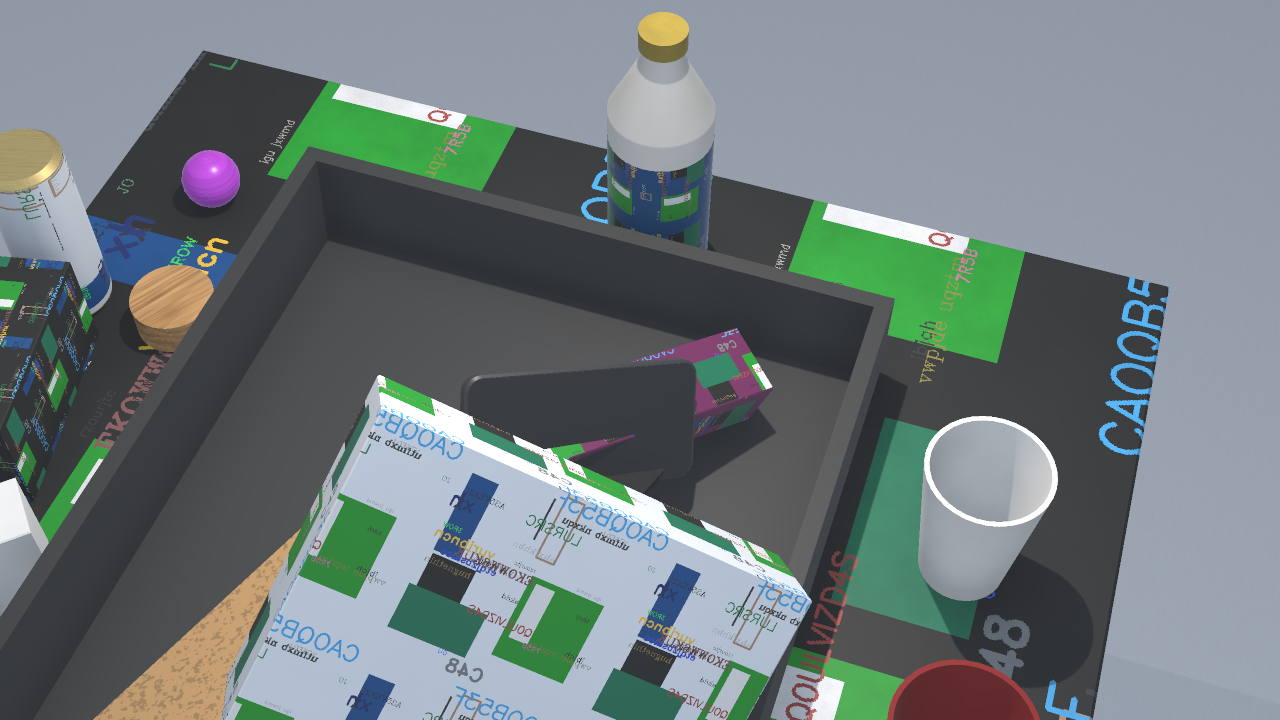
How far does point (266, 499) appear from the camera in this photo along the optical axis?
1.010m

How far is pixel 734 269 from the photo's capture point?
103.3cm

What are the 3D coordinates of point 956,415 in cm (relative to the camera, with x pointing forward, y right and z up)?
(105.8, 20.3, -3.6)

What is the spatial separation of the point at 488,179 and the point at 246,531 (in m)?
0.325

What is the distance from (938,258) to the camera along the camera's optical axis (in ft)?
3.739

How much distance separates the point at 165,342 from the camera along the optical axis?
1075mm

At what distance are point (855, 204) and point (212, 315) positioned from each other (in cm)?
115.1

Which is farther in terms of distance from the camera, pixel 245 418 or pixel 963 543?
pixel 245 418

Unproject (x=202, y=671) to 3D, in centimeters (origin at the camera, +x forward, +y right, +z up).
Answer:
(86.4, -23.0, -16.3)

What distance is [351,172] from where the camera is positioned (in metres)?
1.084

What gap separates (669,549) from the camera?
76.5 centimetres

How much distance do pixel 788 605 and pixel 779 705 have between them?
0.169 metres

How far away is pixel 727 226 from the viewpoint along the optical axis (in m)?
1.156

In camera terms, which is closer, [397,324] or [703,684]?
[703,684]

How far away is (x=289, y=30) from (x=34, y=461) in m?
1.301

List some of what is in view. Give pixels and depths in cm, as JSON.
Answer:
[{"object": "ball", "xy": [210, 178], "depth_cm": 113.3}, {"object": "phone", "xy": [596, 411], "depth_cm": 94.7}]

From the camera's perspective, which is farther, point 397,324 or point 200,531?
point 397,324

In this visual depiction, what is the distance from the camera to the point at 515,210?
41.80 inches
